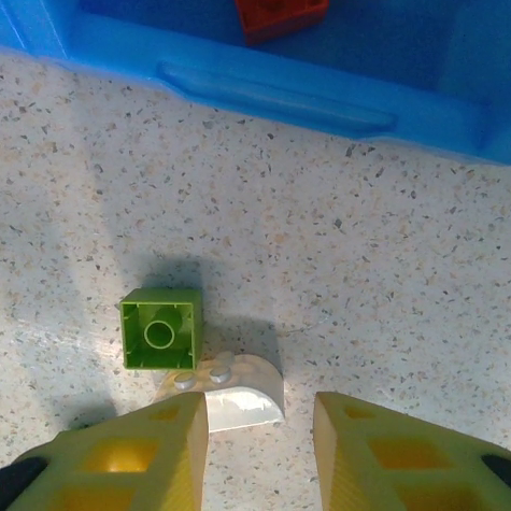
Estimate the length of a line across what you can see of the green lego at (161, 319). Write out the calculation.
Actual size ≈ 3.5 cm
Edge pixels: (161, 288), (161, 369)
Apparent size = 369 - 288 = 81 px
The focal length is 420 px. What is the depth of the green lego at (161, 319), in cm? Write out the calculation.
Distance from the camera = focal length * actual size / apparent size = 420 * 3.5 / 81 = 18.1 cm
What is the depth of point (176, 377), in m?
0.183
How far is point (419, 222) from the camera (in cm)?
18.8
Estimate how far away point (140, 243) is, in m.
0.196
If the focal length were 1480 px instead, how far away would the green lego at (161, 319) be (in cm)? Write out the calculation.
Distance from the camera = focal length * actual size / apparent size = 1480 * 3.5 / 81 = 64.0 cm
